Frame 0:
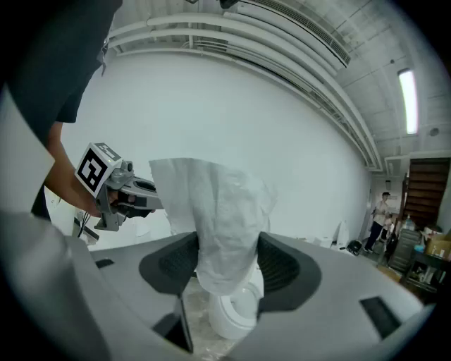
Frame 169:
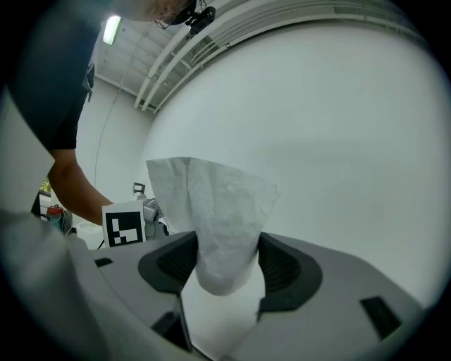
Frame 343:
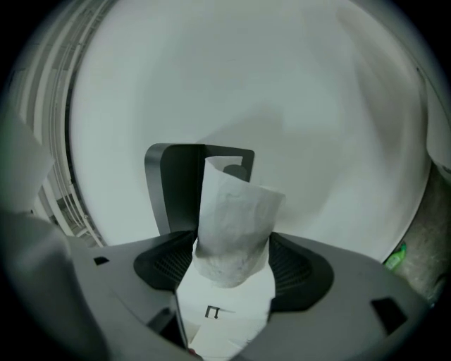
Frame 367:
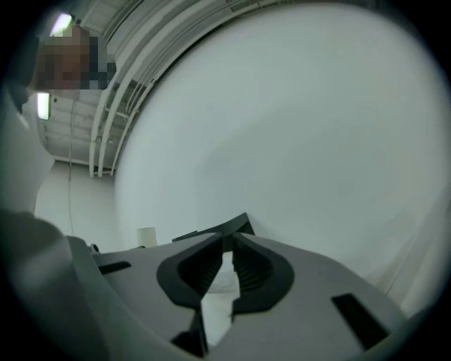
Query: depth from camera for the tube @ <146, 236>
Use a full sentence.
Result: From where the picture was taken, the tube @ <146, 236> is about 18.5cm away.
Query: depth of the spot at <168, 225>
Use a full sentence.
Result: The z-distance from the camera to the spot at <168, 225> is 37.1cm.
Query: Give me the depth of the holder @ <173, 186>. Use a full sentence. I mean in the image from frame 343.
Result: Seen from the camera, the holder @ <173, 186> lies at a depth of 10.7cm.
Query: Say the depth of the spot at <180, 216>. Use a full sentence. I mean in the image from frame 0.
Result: The camera sees the spot at <180, 216> at a depth of 10.4cm.
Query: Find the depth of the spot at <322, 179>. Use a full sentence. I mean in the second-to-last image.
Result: The estimated depth of the spot at <322, 179> from the camera is 13.4cm.
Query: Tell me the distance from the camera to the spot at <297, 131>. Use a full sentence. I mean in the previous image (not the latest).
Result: The estimated depth of the spot at <297, 131> from the camera is 12.5cm.
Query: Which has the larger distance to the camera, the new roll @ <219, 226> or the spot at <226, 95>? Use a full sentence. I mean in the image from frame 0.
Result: Of the new roll @ <219, 226> and the spot at <226, 95>, the one with the larger depth is the spot at <226, 95>.
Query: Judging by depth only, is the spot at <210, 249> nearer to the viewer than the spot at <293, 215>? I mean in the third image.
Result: Yep.
